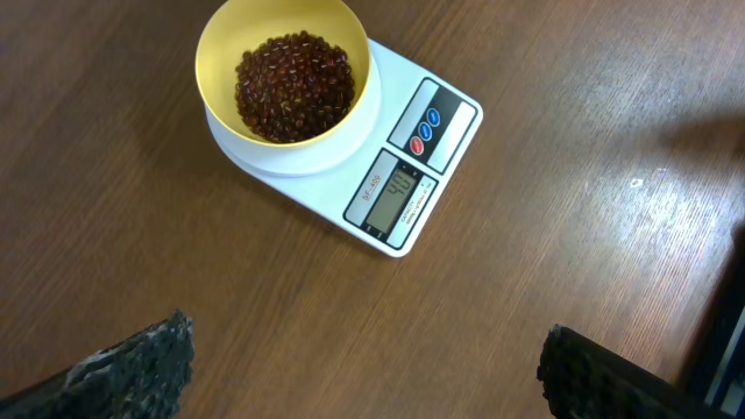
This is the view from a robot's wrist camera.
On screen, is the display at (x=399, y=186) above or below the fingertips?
above

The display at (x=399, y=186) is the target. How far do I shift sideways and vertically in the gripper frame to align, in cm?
2.2 cm right / 4.9 cm down

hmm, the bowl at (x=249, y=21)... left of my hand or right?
left

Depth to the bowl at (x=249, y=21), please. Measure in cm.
roughly 28.1 cm

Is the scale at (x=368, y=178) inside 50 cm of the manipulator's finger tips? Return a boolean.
true

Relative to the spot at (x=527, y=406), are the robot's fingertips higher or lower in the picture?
higher

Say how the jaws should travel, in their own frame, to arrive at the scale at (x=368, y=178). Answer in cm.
0.4 cm left / 4.1 cm down / 22.0 cm forward

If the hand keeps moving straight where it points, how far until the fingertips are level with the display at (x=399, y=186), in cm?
roughly 22.0 cm

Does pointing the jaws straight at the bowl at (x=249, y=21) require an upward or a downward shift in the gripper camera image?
up

